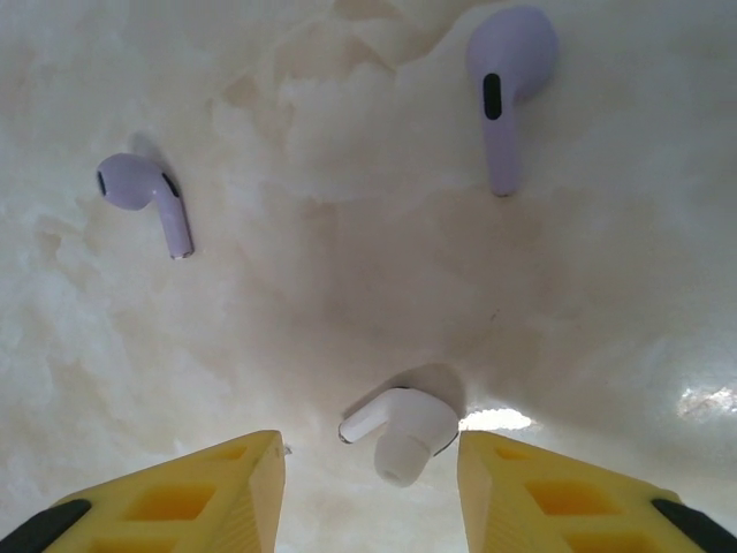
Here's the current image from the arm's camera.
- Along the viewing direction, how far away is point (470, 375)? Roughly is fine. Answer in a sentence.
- It's 4 inches away.
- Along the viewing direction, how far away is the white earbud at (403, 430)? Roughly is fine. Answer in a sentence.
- It's 4 inches away.
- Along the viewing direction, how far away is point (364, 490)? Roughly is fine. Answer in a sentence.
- It's 5 inches away.
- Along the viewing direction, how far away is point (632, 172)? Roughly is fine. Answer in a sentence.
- It's 3 inches away.
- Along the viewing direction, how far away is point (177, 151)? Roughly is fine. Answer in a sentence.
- It's 5 inches away.
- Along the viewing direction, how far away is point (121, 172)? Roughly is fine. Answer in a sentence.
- It's 5 inches away.
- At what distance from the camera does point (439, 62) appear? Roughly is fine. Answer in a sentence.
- Point (439, 62) sits about 4 inches away.
